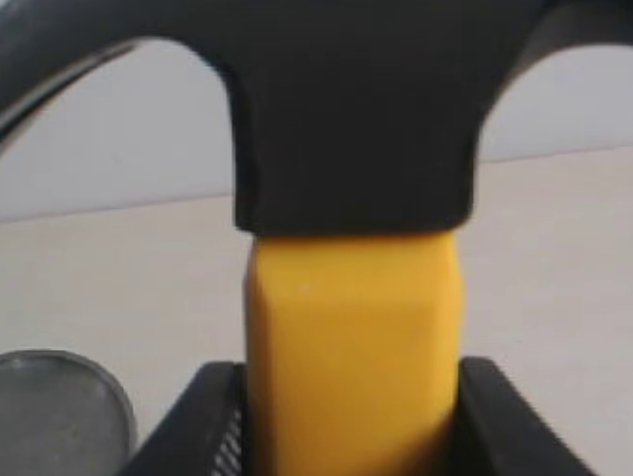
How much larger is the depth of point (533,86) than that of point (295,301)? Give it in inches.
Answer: 20.9 inches
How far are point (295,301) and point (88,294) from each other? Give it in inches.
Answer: 24.9 inches
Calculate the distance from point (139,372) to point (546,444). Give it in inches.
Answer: 21.8 inches
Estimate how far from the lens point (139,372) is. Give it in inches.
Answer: 24.7 inches
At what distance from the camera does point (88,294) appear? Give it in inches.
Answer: 27.6 inches
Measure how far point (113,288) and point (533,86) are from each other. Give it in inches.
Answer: 13.2 inches
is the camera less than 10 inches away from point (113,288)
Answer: no
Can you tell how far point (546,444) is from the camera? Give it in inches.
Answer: 3.8 inches
